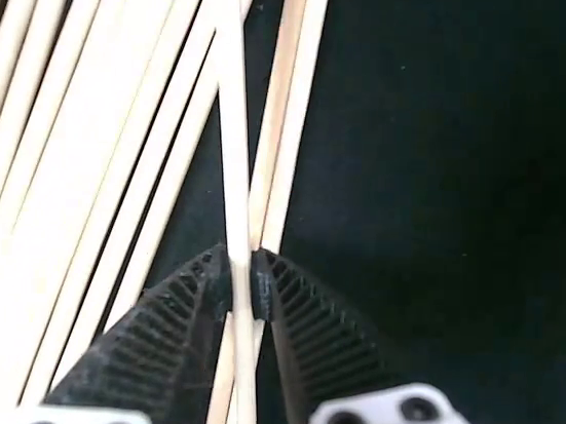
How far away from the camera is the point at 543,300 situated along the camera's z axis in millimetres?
160

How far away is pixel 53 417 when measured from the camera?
2.95 inches

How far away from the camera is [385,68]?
5.56 inches

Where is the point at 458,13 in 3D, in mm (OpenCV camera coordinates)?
(53, -60, 141)

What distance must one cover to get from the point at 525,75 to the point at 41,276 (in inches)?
6.38

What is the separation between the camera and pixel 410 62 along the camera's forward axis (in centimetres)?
14.2

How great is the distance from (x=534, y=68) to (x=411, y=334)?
0.304 feet

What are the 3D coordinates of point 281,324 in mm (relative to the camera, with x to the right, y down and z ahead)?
(0, 26, 106)

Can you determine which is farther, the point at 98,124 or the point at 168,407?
the point at 98,124

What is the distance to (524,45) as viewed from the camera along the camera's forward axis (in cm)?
14.4

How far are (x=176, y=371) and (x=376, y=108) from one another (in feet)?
0.313

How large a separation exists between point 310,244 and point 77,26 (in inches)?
3.71

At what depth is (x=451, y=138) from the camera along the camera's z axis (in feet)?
0.482

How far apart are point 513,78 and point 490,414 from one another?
113mm

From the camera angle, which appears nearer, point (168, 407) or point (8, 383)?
point (168, 407)

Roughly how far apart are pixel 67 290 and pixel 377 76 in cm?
11.6

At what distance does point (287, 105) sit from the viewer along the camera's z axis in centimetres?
14.0

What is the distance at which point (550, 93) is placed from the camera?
0.148m

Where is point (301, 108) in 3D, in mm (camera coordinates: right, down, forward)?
(6, -31, 140)

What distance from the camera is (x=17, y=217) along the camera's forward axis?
14.0 cm
